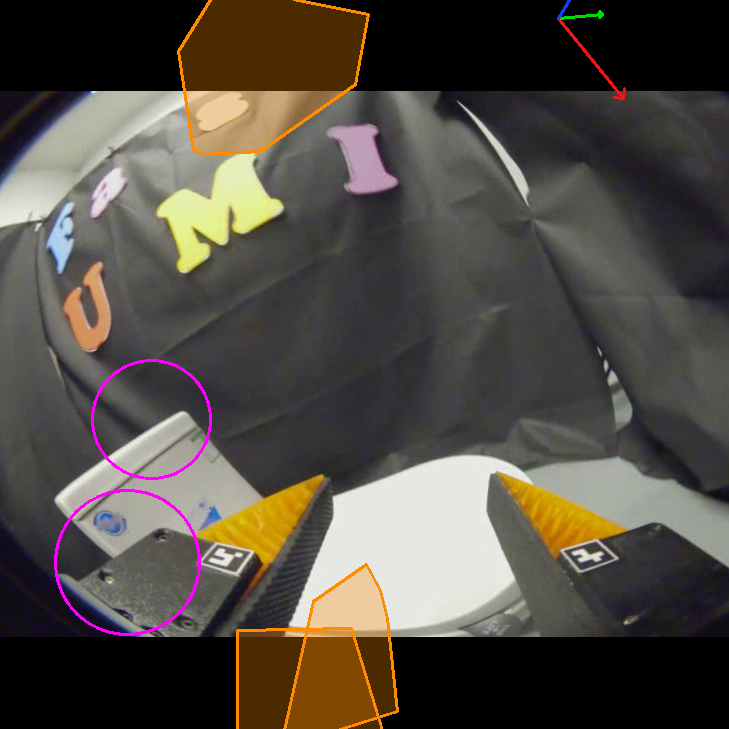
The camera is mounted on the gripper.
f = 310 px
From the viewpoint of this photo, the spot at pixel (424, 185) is 0.782 m away.
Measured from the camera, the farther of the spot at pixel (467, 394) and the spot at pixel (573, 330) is the spot at pixel (467, 394).
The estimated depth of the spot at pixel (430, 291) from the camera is 0.897 m.
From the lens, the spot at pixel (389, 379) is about 0.973 m away.
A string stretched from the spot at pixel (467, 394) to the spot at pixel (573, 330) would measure 0.412 m.
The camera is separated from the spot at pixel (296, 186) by 0.791 m.
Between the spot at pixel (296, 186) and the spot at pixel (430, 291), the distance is 0.578 m.
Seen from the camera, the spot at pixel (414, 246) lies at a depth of 0.862 m.
